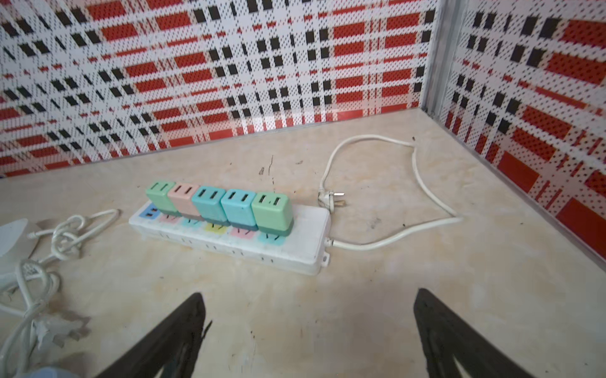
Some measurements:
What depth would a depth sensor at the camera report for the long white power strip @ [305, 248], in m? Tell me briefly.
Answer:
The z-distance from the camera to the long white power strip @ [305, 248] is 0.245 m.
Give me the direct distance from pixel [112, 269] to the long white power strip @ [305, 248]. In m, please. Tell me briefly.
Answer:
As the crow flies, pixel [112, 269] to the long white power strip @ [305, 248] is 0.283 m.
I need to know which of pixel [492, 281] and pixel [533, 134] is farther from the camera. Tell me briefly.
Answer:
When pixel [492, 281] and pixel [533, 134] are compared by camera distance, the farther is pixel [533, 134].
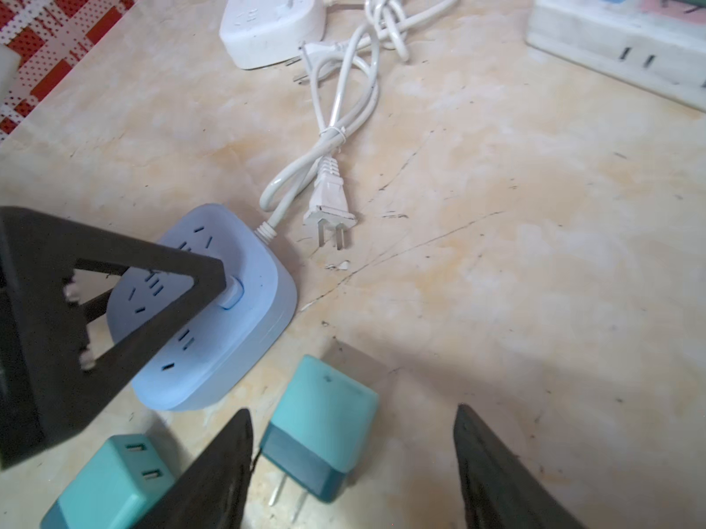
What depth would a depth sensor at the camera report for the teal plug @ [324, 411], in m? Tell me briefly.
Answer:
The z-distance from the camera to the teal plug @ [324, 411] is 0.132 m.
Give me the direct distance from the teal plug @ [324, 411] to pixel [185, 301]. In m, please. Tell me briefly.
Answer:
As the crow flies, the teal plug @ [324, 411] to pixel [185, 301] is 0.077 m.
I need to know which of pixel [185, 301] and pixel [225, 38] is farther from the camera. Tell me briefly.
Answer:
When pixel [185, 301] and pixel [225, 38] are compared by camera distance, the farther is pixel [225, 38].
